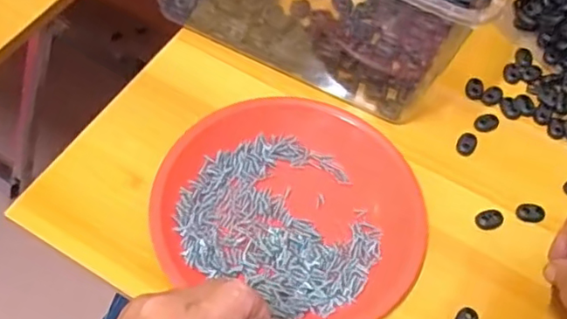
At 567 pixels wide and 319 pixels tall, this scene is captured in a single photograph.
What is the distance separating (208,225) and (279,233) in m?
0.053

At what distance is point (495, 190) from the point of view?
0.470 metres

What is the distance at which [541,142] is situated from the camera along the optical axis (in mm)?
499

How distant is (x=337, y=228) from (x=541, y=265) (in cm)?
15.7

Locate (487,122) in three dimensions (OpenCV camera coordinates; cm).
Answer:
(17.3, -3.0, 50.0)

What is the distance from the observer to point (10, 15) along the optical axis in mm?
604

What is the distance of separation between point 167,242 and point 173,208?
0.030 meters

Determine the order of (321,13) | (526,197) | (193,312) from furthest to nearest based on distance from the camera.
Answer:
(321,13) > (526,197) > (193,312)

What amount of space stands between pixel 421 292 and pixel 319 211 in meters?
0.096

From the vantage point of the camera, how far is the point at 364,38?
53.2 centimetres

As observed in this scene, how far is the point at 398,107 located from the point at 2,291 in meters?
0.751

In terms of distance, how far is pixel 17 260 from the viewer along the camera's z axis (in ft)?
3.070

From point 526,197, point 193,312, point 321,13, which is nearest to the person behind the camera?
point 193,312

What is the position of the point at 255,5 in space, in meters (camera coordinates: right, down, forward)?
(-0.026, -0.139, 0.541)

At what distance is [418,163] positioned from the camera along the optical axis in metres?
0.475

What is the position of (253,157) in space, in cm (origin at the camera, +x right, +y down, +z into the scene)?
(-2.4, 0.0, 45.8)

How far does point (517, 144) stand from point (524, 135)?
1.2 centimetres

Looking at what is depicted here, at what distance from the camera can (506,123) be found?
50.5 cm

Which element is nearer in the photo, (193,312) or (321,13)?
(193,312)

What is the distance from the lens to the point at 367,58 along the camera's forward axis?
513 mm

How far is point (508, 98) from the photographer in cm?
51.6
